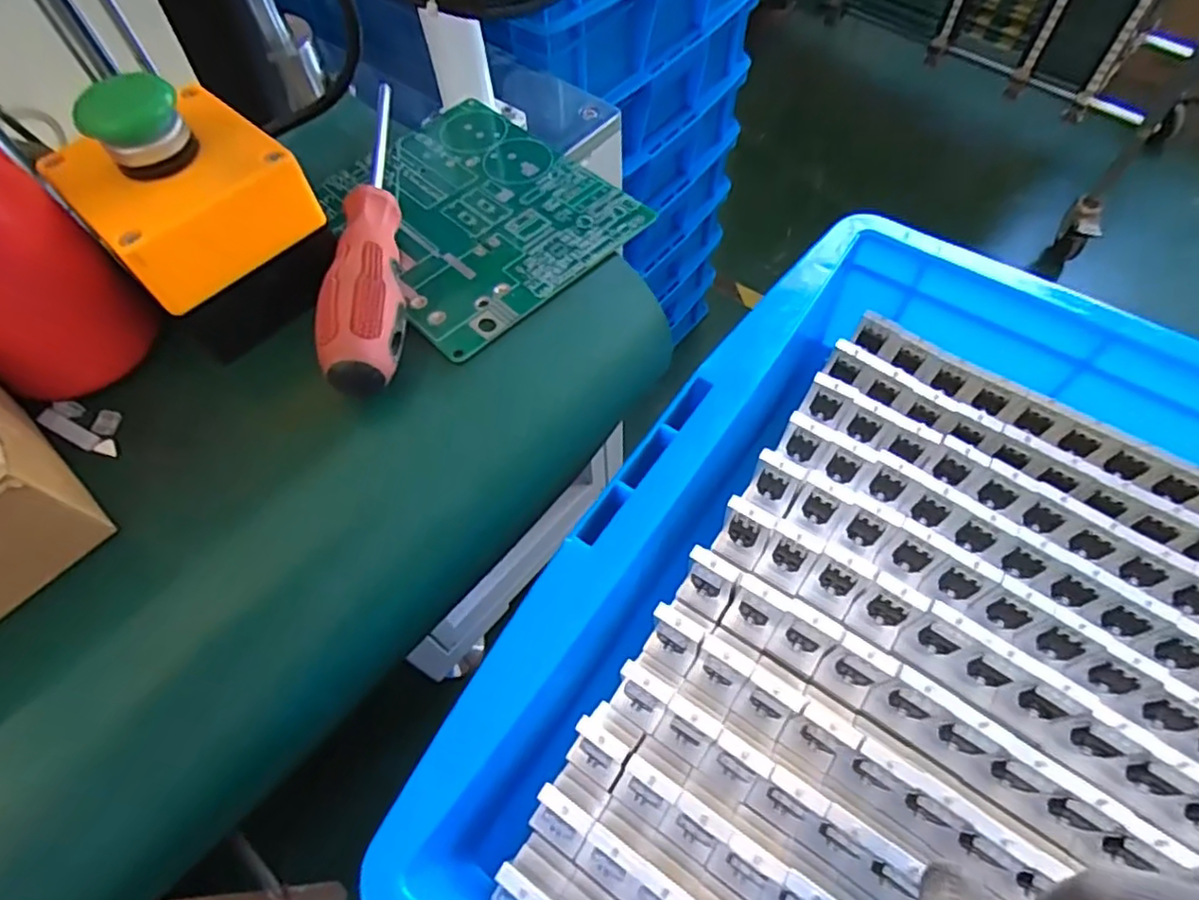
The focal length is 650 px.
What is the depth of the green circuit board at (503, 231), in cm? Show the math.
Edges: (419, 332), (620, 188)
Physical size parallel to the image plane ≈ 12.1 cm
Size in pixels = √((620 − 419)² + (332 − 188)²) = 247 px
Depth = focal length × physical size / size in pixels = 650 × 12.1 / 247 = 31.8 cm
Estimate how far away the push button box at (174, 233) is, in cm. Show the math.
Edges: (84, 134), (269, 336)
Physical size parallel to the image plane ≈ 10.9 cm
Size in pixels = √((269 − 84)² + (336 − 134)²) = 274 px
Depth = focal length × physical size / size in pixels = 650 × 10.9 / 274 = 25.9 cm
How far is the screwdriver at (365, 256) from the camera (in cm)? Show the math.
Edges: (381, 83), (381, 387)
Physical size parallel to the image plane ≈ 13.6 cm
Size in pixels = 387 − 83 = 304 px
Depth = focal length × physical size / size in pixels = 650 × 13.6 / 304 = 29.1 cm
